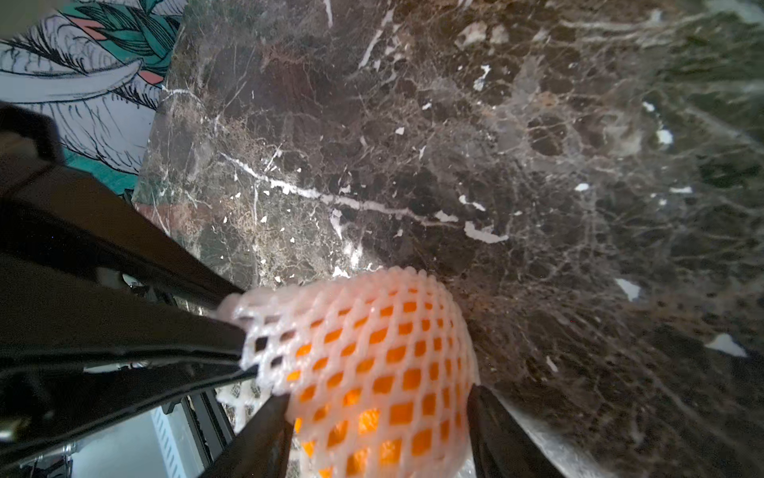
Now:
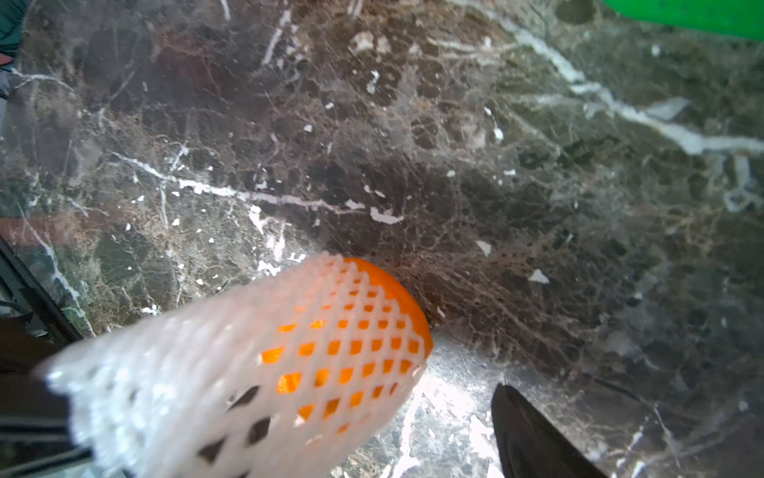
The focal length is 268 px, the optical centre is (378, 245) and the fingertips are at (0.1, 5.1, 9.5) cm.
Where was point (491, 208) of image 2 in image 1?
[644, 237]
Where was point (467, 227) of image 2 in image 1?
[602, 258]
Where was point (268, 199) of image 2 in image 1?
[350, 204]
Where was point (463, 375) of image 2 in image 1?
[579, 456]
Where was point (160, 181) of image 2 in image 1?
[255, 180]
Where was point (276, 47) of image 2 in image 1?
[374, 48]
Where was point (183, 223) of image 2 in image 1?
[270, 221]
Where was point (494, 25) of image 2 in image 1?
out of view
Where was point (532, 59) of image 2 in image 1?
[734, 33]
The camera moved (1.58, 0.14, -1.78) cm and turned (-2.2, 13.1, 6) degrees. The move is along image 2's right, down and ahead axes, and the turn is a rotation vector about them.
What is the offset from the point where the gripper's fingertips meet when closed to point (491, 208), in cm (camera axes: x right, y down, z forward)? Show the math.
In image 1: (644, 237)
Lens distortion: small
Without the rotation = (644, 237) rotated by (2.2, -13.1, -6) degrees = (542, 208)
Disparity in x = 542 - 491 = 51 px
Pixels from centre = 542 - 378 = 164 px
Depth = (focal length * move right - pixels from centre * move ahead) / disparity = (268 * 1.58 - 164 * (-1.78)) / 51 = (423.44 - (-291.92)) / 51 = 715.36 / 51 = 14.0 cm
Right of the camera = (x - centre x) * depth / focal length = (491 - 378) * 14.0 / 268 = 5.9 cm
Down from the camera = (y - centre y) * depth / focal length = (208 - 245) * 14.0 / 268 = -1.9 cm
Offset = (right, down, depth) - fingertips = (5.9, -1.9, 14.0) - (0.1, 5.1, 9.5) = (5.8, -7.0, 4.5) cm
Between the fingers? no
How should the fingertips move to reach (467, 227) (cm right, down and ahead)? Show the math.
In image 1: (602, 258)
Lens distortion: small
Without the rotation = (602, 258) rotated by (2.2, -13.1, -6) degrees = (513, 229)
Disparity in x = 513 - 467 = 46 px
Pixels from centre = 513 - 378 = 135 px
Depth = (focal length * move right - pixels from centre * move ahead) / disparity = (268 * 1.58 - 135 * (-1.78)) / 46 = (423.44 - (-240.3)) / 46 = 663.74 / 46 = 14.4 cm
Right of the camera = (x - centre x) * depth / focal length = (467 - 378) * 14.4 / 268 = 4.8 cm
Down from the camera = (y - centre y) * depth / focal length = (227 - 245) * 14.4 / 268 = -1.0 cm
Offset = (right, down, depth) - fingertips = (4.8, -1.0, 14.4) - (0.1, 5.1, 9.5) = (4.7, -6.1, 4.9) cm
Between the fingers? no
